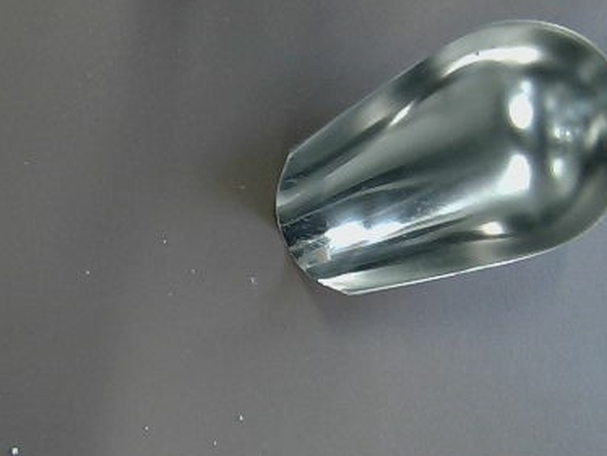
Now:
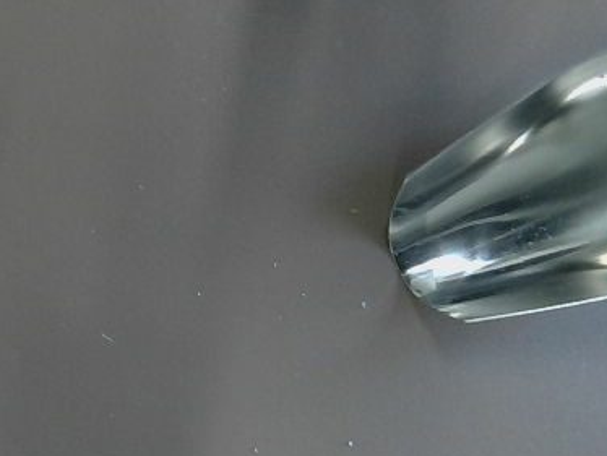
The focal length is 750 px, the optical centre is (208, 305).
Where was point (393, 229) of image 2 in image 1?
[280, 203]
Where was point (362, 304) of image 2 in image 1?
[252, 279]
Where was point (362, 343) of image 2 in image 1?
[252, 318]
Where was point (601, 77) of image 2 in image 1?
[476, 53]
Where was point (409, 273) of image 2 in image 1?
[296, 247]
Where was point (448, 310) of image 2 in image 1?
[334, 283]
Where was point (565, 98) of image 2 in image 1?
[444, 72]
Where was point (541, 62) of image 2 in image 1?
[424, 40]
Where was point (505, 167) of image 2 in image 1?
[388, 140]
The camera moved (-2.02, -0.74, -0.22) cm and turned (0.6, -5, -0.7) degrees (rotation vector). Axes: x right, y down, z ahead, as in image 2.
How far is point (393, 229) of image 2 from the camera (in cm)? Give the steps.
In image 1: (280, 203)
Lens distortion: small
Without the rotation = (280, 203) rotated by (-0.6, 5, 0.7) degrees = (348, 211)
Parallax in x = 348 - 393 = -45 px
Pixels from centre = 348 - 208 = 140 px
Depth = (focal length · move right - pixels from centre · move ahead) / parallax = (750 · (-2.02) - 140 · (-0.22)) / (-45) = (-1515 - (-30.8)) / (-45) = -1484.2 / (-45) = 33.0 cm
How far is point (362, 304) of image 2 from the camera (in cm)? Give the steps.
In image 1: (252, 279)
Lens distortion: small
Without the rotation = (252, 279) rotated by (-0.6, 5, 0.7) degrees = (318, 288)
Parallax in x = 318 - 362 = -44 px
Pixels from centre = 318 - 208 = 110 px
Depth = (focal length · move right - pixels from centre · move ahead) / parallax = (750 · (-2.02) - 110 · (-0.22)) / (-44) = (-1515 - (-24.2)) / (-44) = -1490.8 / (-44) = 33.9 cm
